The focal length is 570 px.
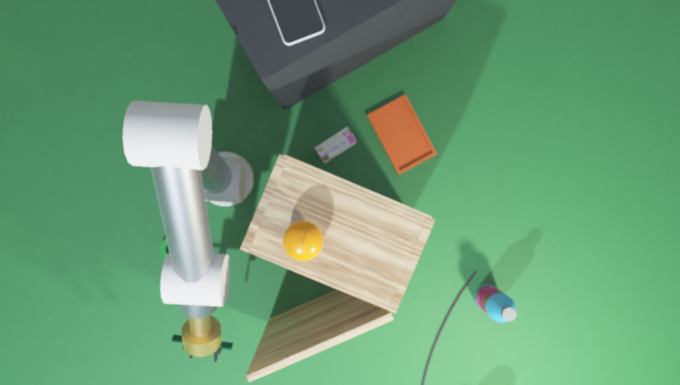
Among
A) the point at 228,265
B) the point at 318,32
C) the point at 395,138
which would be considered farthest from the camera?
the point at 395,138

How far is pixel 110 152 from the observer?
4.520 ft

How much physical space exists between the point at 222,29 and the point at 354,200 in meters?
0.636

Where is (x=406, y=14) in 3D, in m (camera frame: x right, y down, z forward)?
(0.127, -0.336, 1.074)

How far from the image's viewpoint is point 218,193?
48.74 inches

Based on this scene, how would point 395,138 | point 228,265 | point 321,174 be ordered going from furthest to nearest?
point 395,138, point 228,265, point 321,174

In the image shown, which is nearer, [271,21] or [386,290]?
[271,21]

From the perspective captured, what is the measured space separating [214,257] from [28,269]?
2.043 ft

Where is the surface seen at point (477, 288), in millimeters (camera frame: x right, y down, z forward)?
(341, 238, 1406)

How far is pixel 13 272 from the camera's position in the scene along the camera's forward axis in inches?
54.45

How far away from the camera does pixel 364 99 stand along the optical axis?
1.385m

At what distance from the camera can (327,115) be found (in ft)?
4.543

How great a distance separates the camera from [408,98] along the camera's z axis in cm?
138.7

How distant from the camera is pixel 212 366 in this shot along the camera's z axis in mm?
1400

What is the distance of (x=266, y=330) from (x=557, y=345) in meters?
0.725

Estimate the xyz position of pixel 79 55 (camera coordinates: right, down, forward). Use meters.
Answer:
(-0.628, -0.330, 1.368)

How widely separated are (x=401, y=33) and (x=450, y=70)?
20.6 cm

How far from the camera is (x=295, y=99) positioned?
4.273 ft

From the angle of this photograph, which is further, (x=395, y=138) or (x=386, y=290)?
(x=395, y=138)

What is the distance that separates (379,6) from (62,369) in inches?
45.25

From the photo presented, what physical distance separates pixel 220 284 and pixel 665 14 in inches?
48.72

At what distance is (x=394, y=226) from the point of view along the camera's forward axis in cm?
100.2

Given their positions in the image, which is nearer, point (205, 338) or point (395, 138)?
point (205, 338)
